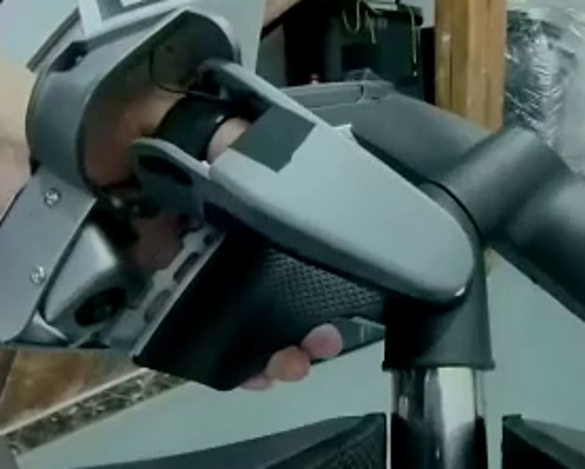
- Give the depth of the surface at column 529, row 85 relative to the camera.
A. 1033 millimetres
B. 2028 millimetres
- A
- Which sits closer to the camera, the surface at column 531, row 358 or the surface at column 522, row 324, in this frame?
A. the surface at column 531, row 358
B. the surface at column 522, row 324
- A
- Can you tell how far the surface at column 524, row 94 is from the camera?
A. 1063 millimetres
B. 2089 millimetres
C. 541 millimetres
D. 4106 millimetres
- A
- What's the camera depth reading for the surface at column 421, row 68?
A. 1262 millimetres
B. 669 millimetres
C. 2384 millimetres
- A
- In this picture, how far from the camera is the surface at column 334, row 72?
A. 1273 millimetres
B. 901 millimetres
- A
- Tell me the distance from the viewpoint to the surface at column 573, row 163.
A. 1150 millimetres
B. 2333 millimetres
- A
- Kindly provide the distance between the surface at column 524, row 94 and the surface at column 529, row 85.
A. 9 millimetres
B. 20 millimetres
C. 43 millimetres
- C
